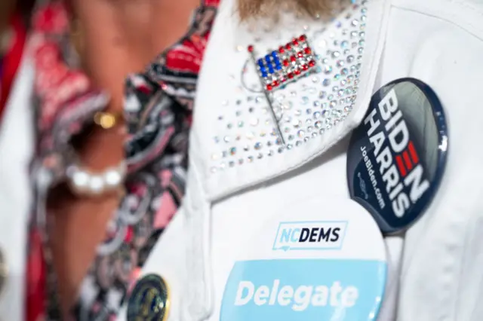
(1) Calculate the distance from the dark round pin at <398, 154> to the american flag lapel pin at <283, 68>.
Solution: Roughly 6.4 centimeters in a straight line.
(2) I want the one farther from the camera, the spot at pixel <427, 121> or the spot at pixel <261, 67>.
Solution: The spot at pixel <261, 67> is further away.
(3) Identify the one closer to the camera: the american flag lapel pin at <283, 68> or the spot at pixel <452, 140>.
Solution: It's the spot at pixel <452, 140>.
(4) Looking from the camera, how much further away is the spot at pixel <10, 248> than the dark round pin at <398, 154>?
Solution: Roughly 16.4 centimeters.
